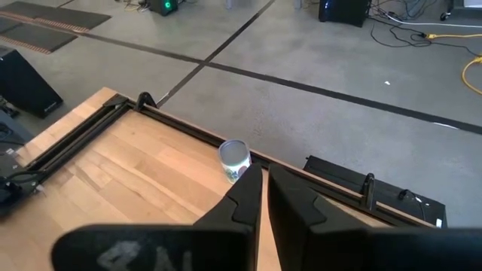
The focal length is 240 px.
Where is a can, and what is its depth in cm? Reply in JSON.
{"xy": [233, 151], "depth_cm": 49.8}
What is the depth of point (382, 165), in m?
1.455
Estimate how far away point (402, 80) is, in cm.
189.4
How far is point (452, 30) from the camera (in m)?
2.218
